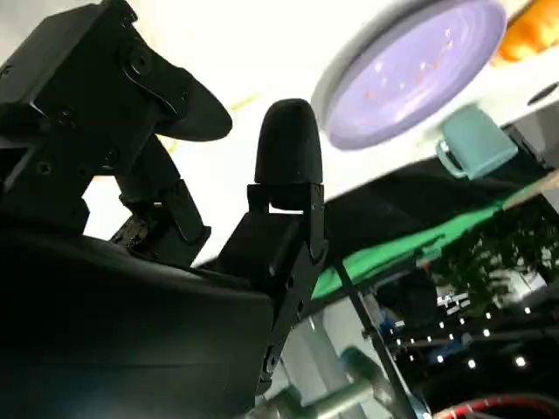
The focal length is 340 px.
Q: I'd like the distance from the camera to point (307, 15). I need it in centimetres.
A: From the lens, point (307, 15) is about 24.4 cm away.
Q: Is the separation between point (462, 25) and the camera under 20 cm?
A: No
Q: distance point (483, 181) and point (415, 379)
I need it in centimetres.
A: The 3D distance between point (483, 181) and point (415, 379) comes to 293.7 cm.
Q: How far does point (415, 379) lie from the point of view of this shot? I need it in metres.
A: Point (415, 379) is at a depth of 3.169 m.
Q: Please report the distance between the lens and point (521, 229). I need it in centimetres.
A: The camera sees point (521, 229) at a depth of 200.9 cm.
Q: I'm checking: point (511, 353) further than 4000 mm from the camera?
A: No
